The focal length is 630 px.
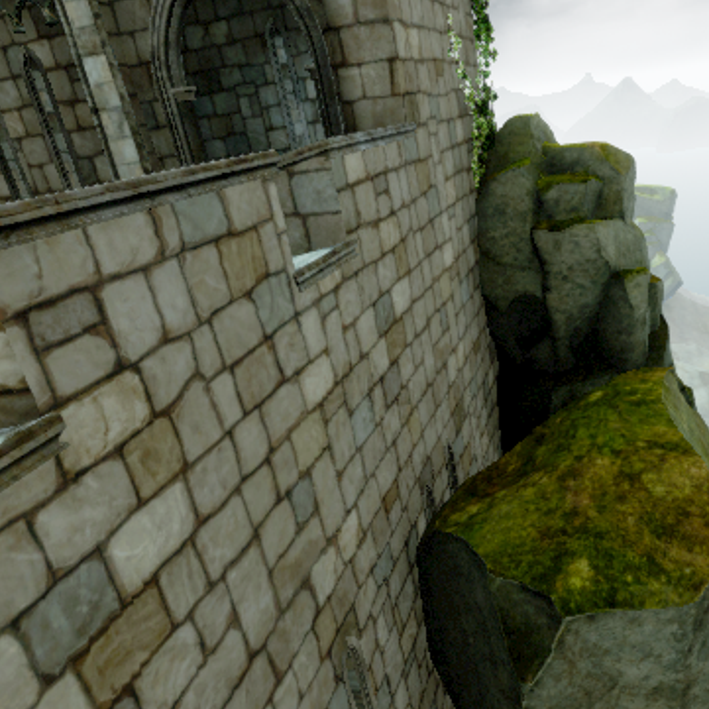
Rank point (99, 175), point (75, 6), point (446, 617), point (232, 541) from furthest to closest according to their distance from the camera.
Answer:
1. point (99, 175)
2. point (75, 6)
3. point (446, 617)
4. point (232, 541)

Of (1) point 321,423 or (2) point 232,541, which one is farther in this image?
(1) point 321,423

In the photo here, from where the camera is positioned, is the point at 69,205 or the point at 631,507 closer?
the point at 69,205

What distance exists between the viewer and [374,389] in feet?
19.4

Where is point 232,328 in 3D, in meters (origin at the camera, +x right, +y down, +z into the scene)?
(-0.71, -0.15, 4.03)

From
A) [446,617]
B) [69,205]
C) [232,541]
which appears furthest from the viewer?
[446,617]

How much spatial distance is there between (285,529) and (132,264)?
209cm

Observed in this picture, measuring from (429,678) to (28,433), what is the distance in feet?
19.1

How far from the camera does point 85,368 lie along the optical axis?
10.00 ft

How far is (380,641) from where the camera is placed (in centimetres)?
581

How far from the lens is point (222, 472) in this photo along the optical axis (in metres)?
3.89

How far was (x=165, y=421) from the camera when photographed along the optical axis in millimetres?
3485

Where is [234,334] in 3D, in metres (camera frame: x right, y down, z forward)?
(-0.70, -0.11, 4.04)

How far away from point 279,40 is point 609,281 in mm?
6866

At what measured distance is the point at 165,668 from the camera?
3.40 m

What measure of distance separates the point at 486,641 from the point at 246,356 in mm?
3259

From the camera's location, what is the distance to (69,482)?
9.72 ft

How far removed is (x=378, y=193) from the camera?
20.3 ft

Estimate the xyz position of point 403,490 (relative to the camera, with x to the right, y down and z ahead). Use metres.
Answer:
(0.54, 1.41, 6.49)

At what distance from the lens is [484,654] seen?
17.5 feet

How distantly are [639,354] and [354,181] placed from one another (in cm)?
568

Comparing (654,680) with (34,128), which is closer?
(654,680)

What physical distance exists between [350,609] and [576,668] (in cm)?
188
